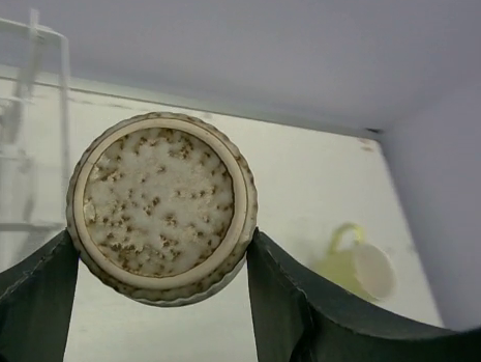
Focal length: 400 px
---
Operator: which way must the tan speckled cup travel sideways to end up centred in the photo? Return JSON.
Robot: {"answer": "right"}
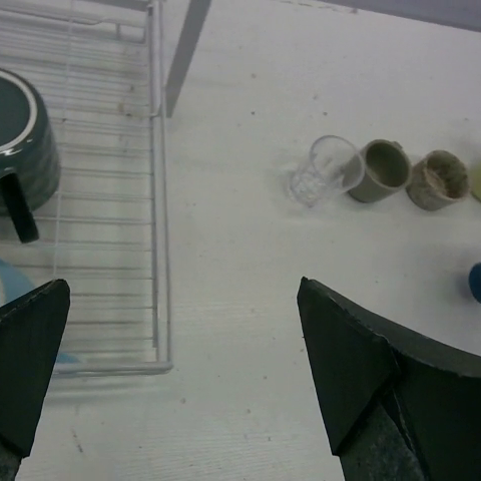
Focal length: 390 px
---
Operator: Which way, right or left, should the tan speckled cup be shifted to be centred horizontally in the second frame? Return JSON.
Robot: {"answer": "left"}
